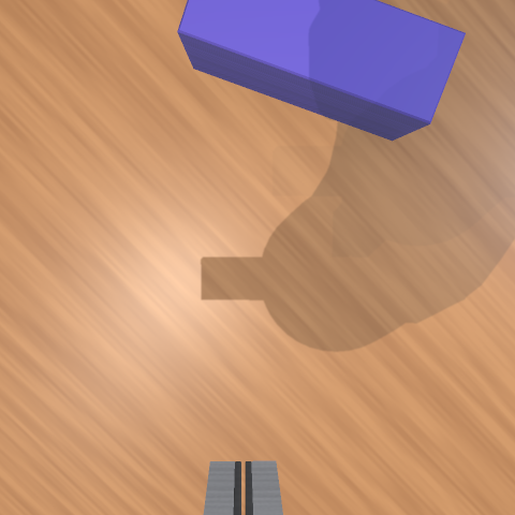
Question: The block at (x=327, y=57) sits on which side of the fingers, left or right?
(A) right (B) left
Answer: A

Question: What's the forward offset of pixel (x=63, y=44) from the fingertips along the tool axis?
(A) 198 mm (B) 301 mm (C) 85 mm (D) 130 mm
Answer: D

Question: Pixel (x=232, y=330): lateral and vertical shift needed to align the TCP?
Answer: 5 mm to the left / 6 mm up

Question: Robot, how far forward along the gripper's pointing direction is the block at (x=327, y=57) from your fingertips?
(A) 76 mm (B) 163 mm
Answer: A

Question: Checking alignment with pixel (x=67, y=56): does the arm go left or right?
(A) left (B) right
Answer: A

Question: Work out how much the end effector should move sideways and vertically to point at pixel (x=63, y=44).
(A) 84 mm to the left / 143 mm down (B) 84 mm to the left / 143 mm up (C) 84 mm to the right / 143 mm down (D) 84 mm to the right / 143 mm up
Answer: B

